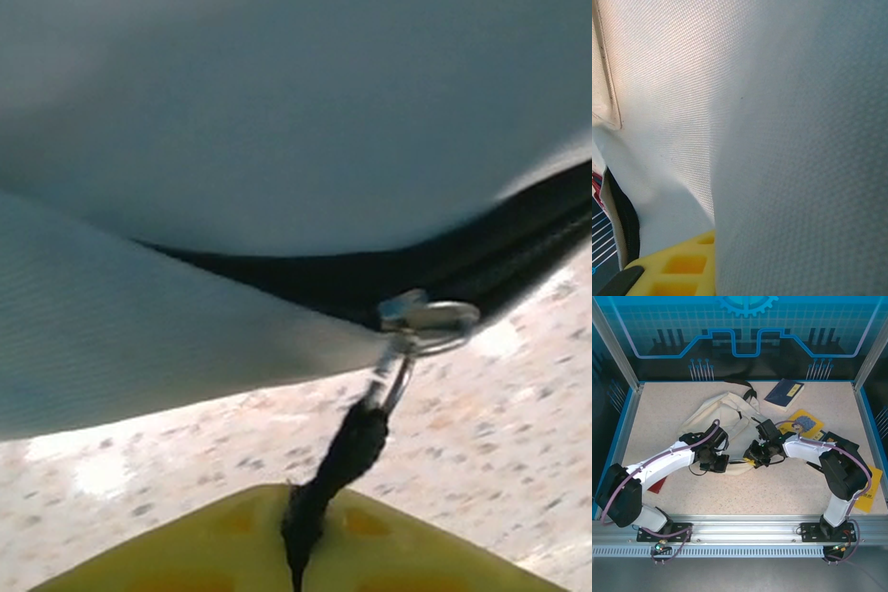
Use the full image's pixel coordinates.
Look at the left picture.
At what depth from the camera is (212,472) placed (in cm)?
18.2

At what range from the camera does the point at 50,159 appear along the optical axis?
0.13 m

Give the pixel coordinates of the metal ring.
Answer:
(426,320)

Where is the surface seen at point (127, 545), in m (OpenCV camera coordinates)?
(-0.017, 0.025, 0.075)

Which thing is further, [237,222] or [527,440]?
[527,440]

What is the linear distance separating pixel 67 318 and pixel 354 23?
0.07 metres

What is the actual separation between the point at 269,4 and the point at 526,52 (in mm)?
50

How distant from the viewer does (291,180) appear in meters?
0.14

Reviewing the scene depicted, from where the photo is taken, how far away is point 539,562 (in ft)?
0.71

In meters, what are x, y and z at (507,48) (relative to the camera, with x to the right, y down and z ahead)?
(0.041, -0.048, 0.141)

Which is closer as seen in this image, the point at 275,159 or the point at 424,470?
the point at 275,159

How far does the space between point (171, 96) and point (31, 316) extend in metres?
0.05

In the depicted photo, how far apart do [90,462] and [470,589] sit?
0.401ft

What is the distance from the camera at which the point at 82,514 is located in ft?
0.58

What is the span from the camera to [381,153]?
0.469 feet

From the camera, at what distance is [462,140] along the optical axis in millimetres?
144

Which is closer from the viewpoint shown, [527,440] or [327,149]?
[327,149]

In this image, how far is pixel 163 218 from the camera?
0.447 feet
